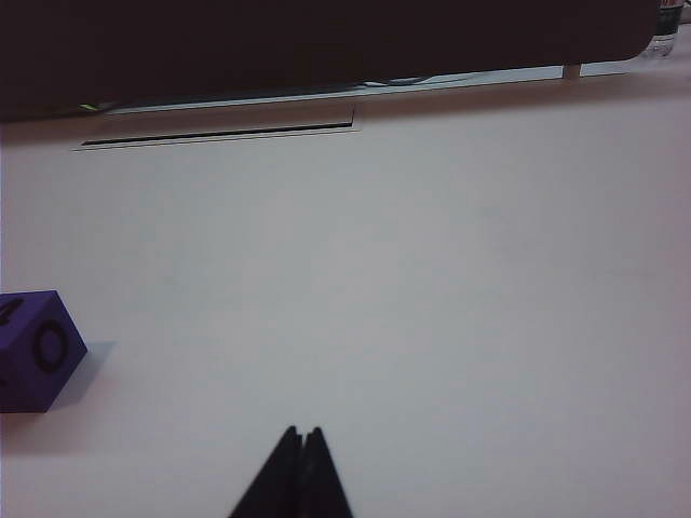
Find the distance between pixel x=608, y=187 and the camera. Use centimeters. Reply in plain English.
Roughly 43.9 cm from the viewpoint.
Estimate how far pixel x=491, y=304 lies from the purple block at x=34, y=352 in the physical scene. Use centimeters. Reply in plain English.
Just about 27.5 cm.
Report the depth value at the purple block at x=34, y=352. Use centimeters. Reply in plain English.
The depth is 27.7 cm.
